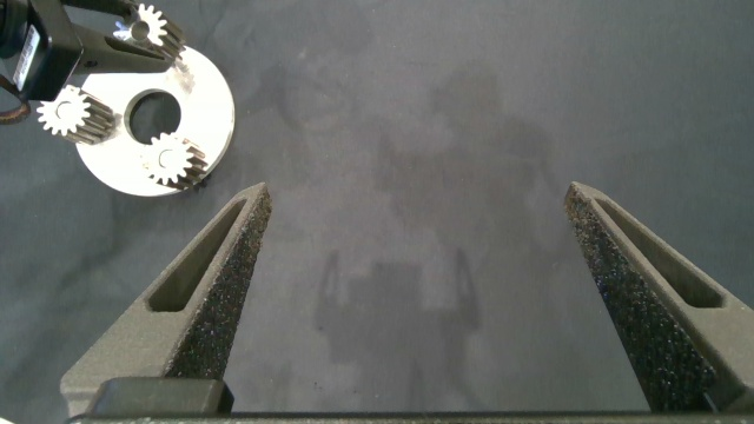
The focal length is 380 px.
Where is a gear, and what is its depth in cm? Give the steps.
Pixel: (77, 117)
Edge pixels: (64, 137), (89, 94)
Size in the image = √((89 - 64)² + (137 - 94)²) = 50 px
Actual size ≈ 4.0 cm
Distance = focal length · actual size / size in the image = 380 · 4.0 / 50 = 30.4 cm
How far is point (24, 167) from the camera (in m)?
0.336
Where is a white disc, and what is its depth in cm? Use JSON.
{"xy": [192, 80], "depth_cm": 33.3}
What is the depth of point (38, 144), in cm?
33.8
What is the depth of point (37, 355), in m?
0.316
